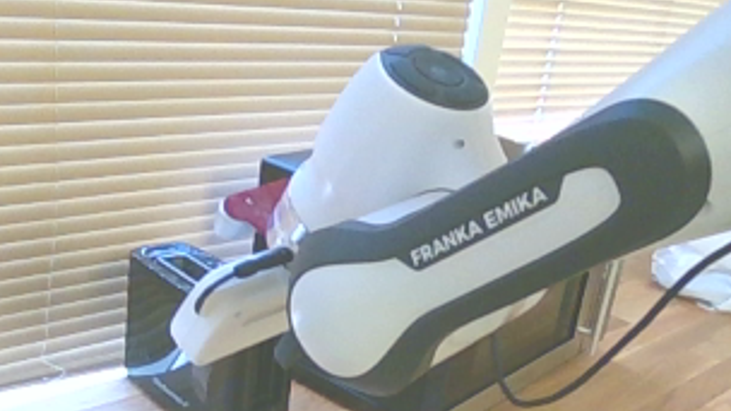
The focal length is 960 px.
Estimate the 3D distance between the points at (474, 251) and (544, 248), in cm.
3.6
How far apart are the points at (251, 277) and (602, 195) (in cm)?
29.5
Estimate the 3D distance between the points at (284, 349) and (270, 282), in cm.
18.0
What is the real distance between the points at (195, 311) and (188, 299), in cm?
1.0
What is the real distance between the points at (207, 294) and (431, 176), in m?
0.168
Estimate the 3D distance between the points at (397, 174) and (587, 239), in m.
0.179
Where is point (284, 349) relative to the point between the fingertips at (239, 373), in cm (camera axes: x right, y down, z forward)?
3.7, -2.0, 1.3
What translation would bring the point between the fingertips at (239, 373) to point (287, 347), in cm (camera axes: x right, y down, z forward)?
4.0, -2.3, 1.0
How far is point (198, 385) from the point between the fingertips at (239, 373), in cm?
5.2
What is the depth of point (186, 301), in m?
0.659
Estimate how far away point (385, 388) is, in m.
0.537
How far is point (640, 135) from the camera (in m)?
0.412
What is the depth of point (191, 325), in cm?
66.2
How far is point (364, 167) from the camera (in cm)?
58.4
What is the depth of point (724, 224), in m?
0.438
